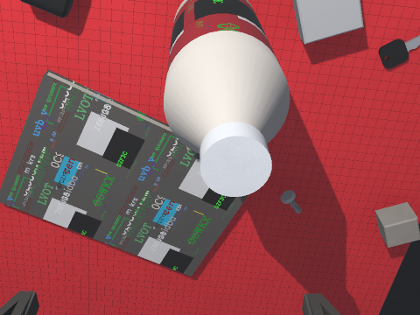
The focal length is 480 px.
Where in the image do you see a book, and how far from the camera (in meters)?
[114,177], 0.441 meters

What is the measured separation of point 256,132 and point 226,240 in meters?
0.31

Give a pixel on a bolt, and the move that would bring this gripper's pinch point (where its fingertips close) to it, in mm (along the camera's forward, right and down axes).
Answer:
[290,199], offset (312, 89, -3)

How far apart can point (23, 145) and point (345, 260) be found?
0.35 meters

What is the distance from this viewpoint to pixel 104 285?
52.7 centimetres

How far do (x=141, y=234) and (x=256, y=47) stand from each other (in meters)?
0.28

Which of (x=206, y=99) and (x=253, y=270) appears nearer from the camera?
(x=206, y=99)

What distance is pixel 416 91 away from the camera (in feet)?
1.38

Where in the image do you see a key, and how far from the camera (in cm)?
(402, 49), 39.8 cm

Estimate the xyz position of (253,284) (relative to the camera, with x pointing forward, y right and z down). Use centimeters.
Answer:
(53.2, 4.8, 14.2)

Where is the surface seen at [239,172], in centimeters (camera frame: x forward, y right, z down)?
(20.1, 1.3, 0.6)

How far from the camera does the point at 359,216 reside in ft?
1.60

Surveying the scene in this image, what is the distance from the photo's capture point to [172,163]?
435mm

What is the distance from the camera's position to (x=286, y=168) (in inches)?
17.96

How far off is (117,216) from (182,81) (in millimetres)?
257

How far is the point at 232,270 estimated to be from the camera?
520 mm

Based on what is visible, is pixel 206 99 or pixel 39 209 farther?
pixel 39 209

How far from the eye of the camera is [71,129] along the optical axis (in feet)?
1.36

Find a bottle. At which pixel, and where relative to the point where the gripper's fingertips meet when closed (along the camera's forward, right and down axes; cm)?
(225, 93), offset (7.6, 2.0, -7.4)

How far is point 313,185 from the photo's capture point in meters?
0.47

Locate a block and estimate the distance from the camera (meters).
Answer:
[398, 225], 0.460 meters
